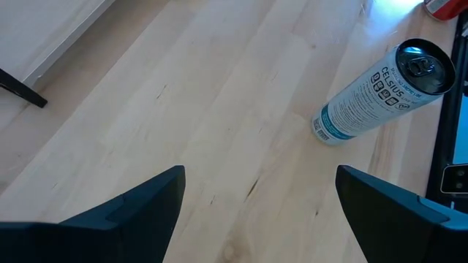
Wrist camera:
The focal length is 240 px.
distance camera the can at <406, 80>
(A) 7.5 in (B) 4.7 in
(A) 7.5 in
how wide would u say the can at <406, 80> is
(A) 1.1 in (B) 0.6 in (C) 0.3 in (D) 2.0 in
(D) 2.0 in
